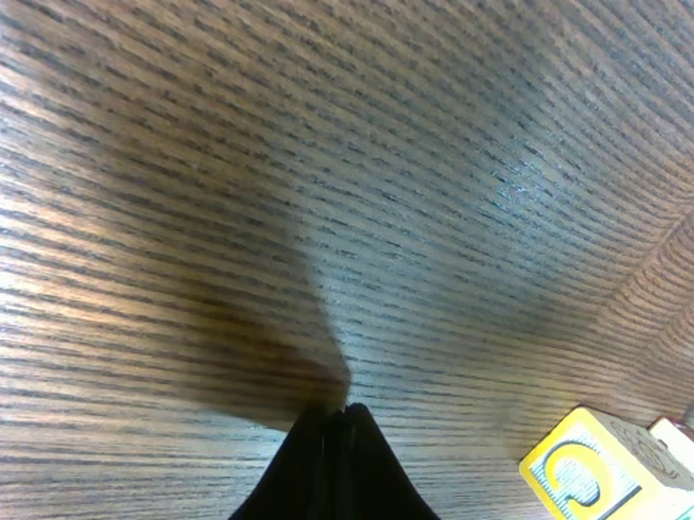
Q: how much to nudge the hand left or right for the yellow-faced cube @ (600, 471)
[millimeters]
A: 73 mm right
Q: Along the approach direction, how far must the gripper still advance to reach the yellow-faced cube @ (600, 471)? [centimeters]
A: Roughly 1.9 cm
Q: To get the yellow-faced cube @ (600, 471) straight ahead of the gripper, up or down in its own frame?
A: Down
